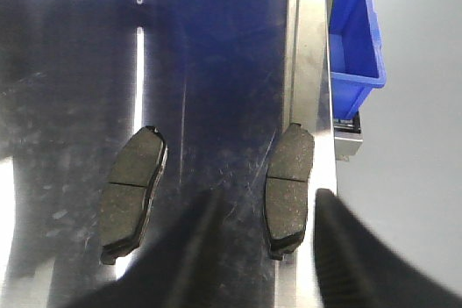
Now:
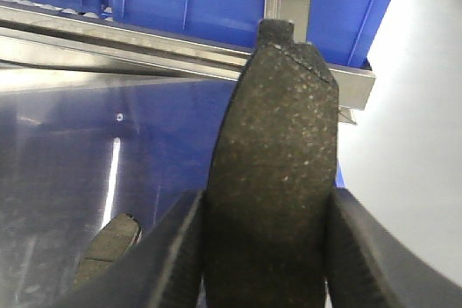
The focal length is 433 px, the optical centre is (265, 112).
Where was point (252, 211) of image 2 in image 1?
moved
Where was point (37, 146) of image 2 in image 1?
[42, 41]
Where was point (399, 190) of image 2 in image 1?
[439, 39]
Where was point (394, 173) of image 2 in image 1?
[435, 19]
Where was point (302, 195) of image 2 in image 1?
moved
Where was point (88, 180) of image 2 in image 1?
[103, 83]
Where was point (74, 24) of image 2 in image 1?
out of view
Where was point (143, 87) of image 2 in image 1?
out of view
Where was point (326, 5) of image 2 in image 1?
out of view
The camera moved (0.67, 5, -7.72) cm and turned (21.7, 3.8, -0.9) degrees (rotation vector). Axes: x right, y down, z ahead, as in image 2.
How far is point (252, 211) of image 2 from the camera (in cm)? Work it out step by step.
In image 1: it moved, so can't triangulate
Estimated depth ≈ 11.3 cm
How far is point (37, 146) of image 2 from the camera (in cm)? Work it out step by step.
In image 1: (42, 41)
Lens distortion: small
Corrected for the turn = (42, 41) rotated by (-21.7, -3.8, 0.9) degrees = (2, 204)
Disparity in y = 204 − 146 = 58 px
Pixels from centre = 204 − 112 = 92 px
Depth = (focal length × move down − pixels from centre × move ahead) ÷ disparity = (433 × 5 − 92 × (-7.72)) ÷ 58 = (2165 − (-710.24)) ÷ 58 = 2875.24 ÷ 58 = 49.6 cm
